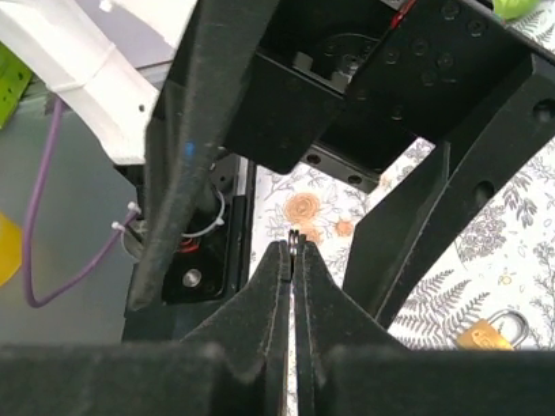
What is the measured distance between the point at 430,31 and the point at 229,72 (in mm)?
62

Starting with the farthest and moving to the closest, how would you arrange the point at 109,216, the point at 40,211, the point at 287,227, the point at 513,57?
the point at 40,211 > the point at 109,216 > the point at 287,227 > the point at 513,57

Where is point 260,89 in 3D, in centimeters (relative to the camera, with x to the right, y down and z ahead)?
(-0.6, -4.1, 18.1)

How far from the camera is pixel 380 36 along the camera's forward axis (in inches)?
6.61

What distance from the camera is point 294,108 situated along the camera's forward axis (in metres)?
0.186

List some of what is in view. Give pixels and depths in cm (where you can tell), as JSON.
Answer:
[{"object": "brass padlock", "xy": [493, 333], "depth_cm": 43.1}, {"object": "thin metal key ring", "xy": [293, 245]}]

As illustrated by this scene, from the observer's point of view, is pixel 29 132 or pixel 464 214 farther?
pixel 29 132

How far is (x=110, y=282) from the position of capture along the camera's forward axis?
60.0 cm

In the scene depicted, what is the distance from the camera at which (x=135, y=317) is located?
22.15 inches

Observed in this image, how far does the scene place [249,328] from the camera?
8.6 centimetres

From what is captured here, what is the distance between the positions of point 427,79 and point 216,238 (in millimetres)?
431

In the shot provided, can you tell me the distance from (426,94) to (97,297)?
0.504 m

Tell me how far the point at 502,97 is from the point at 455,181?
1.17 inches

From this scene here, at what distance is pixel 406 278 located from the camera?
0.565ft

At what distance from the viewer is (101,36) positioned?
422 mm

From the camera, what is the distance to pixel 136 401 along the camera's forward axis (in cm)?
3.3

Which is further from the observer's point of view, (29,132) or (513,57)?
(29,132)

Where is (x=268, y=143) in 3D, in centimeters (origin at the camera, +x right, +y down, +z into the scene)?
(-0.3, -2.5, 20.4)
